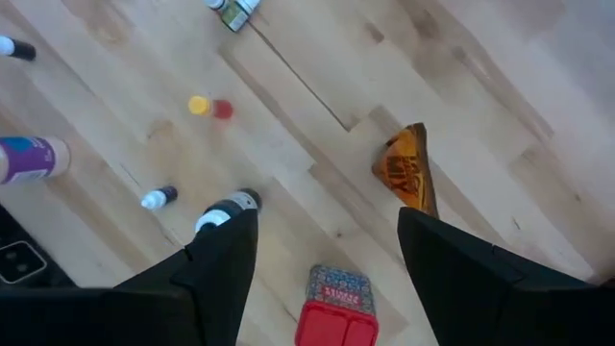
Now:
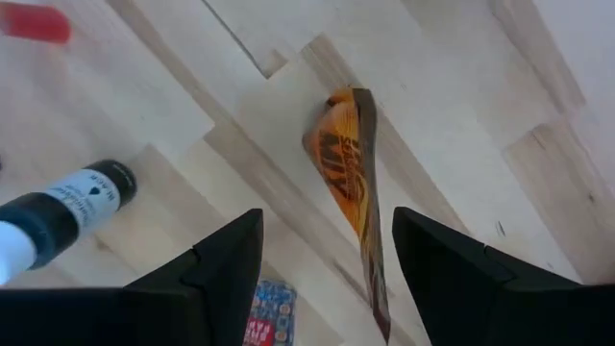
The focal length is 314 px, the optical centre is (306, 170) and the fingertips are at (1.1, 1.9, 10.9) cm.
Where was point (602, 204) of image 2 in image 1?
[586, 201]
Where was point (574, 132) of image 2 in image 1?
[552, 153]
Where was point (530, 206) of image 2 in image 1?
[534, 206]
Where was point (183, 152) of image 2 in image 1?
[293, 180]
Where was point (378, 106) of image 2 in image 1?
[426, 133]
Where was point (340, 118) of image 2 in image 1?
[401, 145]
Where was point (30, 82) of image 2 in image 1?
[205, 143]
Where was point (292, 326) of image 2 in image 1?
[373, 298]
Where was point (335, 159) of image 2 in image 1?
[399, 170]
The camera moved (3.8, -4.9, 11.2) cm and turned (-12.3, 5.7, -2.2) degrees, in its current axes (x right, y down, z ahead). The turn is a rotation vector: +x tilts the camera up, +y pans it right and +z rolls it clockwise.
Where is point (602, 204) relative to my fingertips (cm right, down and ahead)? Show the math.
In image 1: (586, 201)
Lens distortion: small
Without the rotation = (586, 201) rotated by (12.3, -5.7, 2.2) degrees = (534, 143)
Disparity in x = 534 - 602 = -68 px
Pixels from centre = 534 - 306 = 228 px
Depth = (focal length * move right - pixels from centre * move ahead) / disparity = (314 * 3.8 - 228 * 11.2) / (-68) = (1193.2 - 2553.6) / (-68) = -1360.4 / (-68) = 20.0 cm
Right of the camera: about 19.2 cm
Down from the camera: about 2.2 cm
Offset = (right, down, depth) - fingertips = (19.2, 2.2, 20.0) - (1.1, 1.9, 10.9) = (18.1, 0.3, 9.1) cm
Is that point where the fingertips would close? no
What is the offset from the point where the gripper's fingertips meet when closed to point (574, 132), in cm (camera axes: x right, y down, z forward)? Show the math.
In image 1: (552, 153)
Lens distortion: small
Without the rotation = (552, 153) rotated by (12.3, -5.7, 2.2) degrees = (513, 96)
Disparity in x = 513 - 574 = -61 px
Pixels from centre = 513 - 306 = 207 px
Depth = (focal length * move right - pixels from centre * move ahead) / disparity = (314 * 3.8 - 207 * 11.2) / (-61) = (1193.2 - 2318.4) / (-61) = -1125.2 / (-61) = 18.4 cm
Right of the camera: about 16.0 cm
Down from the camera: about -2.3 cm
Offset = (right, down, depth) - fingertips = (16.0, -2.3, 18.4) - (1.1, 1.9, 10.9) = (14.9, -4.2, 7.5) cm
Is that point where the fingertips would close? no
